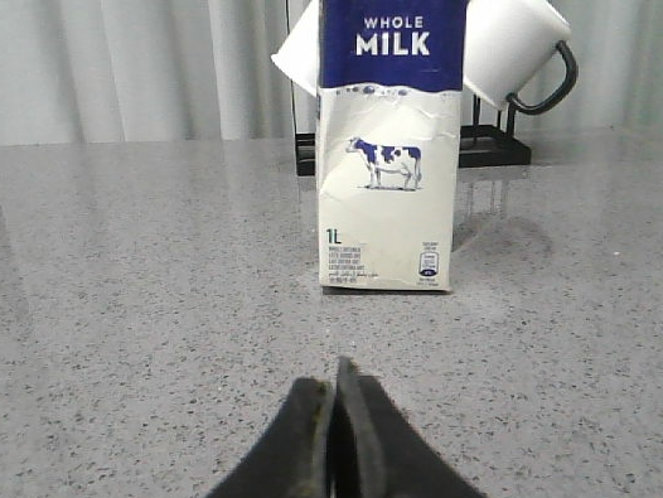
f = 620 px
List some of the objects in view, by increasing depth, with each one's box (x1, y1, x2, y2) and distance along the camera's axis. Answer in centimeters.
milk carton: [316, 0, 466, 290]; 30.1 cm
white mug: [464, 0, 577, 115]; 51.7 cm
white mug: [271, 0, 319, 97]; 52.6 cm
black dish rack: [294, 96, 531, 177]; 63.0 cm

